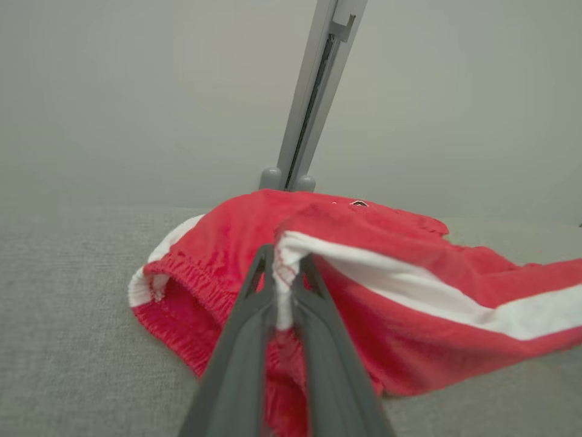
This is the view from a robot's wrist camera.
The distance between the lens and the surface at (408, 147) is 23.9 inches.
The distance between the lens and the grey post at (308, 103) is 19.9 inches.
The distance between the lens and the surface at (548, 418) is 6.5 inches.
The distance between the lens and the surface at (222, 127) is 20.1 inches.
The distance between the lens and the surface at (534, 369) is 7.5 inches.
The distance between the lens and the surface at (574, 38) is 20.4 inches.
